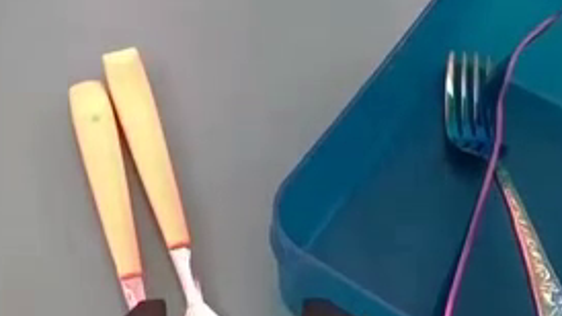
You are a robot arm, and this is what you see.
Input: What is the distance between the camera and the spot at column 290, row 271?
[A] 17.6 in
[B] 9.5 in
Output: B
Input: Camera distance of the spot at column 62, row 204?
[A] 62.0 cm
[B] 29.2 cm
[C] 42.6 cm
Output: B
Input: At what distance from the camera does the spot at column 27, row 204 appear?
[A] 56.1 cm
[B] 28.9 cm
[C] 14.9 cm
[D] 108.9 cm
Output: B
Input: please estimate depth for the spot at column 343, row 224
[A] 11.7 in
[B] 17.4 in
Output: A
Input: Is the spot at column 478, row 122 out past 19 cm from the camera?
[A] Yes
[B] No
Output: A
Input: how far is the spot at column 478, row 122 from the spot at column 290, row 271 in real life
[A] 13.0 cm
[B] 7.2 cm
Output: A
